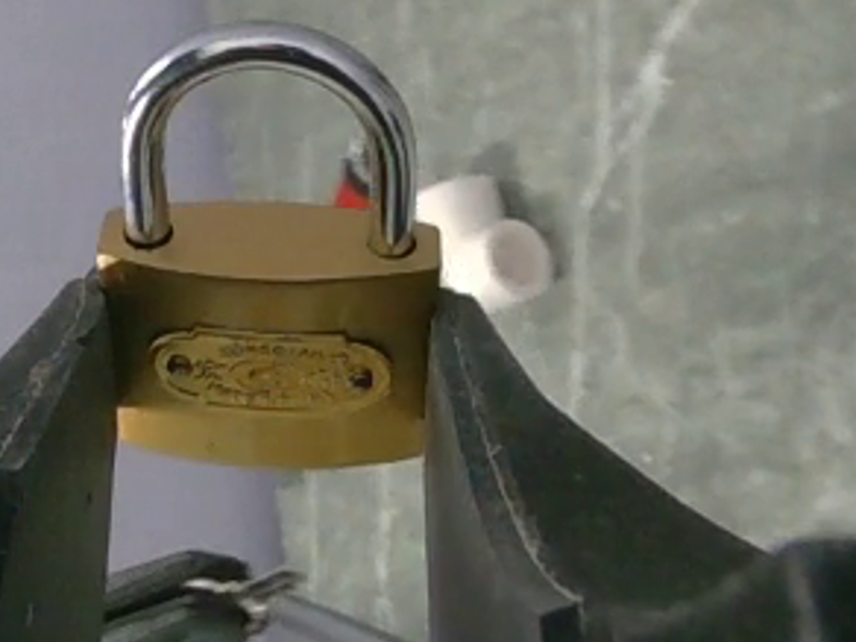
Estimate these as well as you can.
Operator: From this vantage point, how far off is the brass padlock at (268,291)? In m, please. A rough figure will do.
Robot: approximately 0.13 m
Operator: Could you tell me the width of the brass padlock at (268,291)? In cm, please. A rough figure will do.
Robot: approximately 4 cm
